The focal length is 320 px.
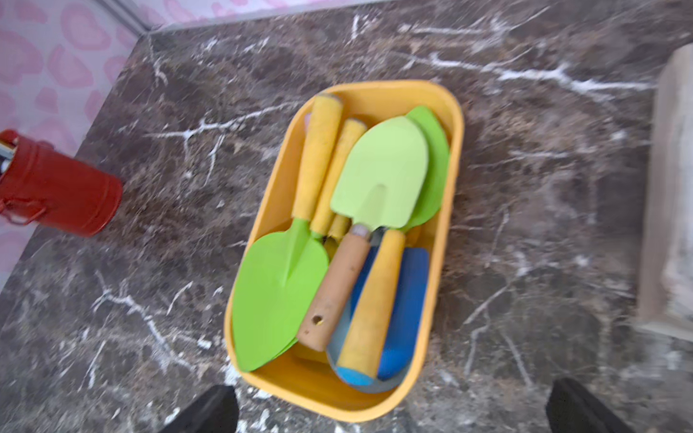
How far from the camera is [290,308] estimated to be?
263 millimetres

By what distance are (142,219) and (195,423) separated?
0.46 metres

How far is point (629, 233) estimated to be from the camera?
217 mm

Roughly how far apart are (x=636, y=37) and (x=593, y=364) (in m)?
0.27

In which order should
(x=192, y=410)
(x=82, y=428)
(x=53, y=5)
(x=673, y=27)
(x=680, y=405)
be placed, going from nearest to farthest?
(x=192, y=410)
(x=680, y=405)
(x=673, y=27)
(x=82, y=428)
(x=53, y=5)

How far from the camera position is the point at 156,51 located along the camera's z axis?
0.63 m

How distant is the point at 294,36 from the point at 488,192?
35.8 cm

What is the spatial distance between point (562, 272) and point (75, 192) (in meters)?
0.57

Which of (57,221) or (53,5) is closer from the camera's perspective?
(57,221)

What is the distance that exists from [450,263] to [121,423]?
0.38 m

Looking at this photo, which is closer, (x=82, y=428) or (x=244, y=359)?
(x=244, y=359)

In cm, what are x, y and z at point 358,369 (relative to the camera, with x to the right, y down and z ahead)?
(0.9, 9.1, 20.6)

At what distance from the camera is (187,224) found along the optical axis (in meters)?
0.43

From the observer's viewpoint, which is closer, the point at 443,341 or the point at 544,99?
the point at 443,341

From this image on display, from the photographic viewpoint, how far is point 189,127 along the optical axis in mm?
504

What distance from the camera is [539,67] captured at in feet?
0.96

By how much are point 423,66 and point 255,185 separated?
23.5cm

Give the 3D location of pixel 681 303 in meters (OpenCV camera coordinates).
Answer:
(0.194, 0.047, 0.162)

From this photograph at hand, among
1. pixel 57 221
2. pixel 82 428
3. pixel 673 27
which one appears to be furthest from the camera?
pixel 57 221

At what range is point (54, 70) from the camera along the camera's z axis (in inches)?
24.41

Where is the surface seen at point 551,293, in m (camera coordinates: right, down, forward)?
(0.157, 0.055, 0.228)

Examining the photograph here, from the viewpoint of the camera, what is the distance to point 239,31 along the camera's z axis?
0.54m

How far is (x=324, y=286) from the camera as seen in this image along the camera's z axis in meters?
0.24
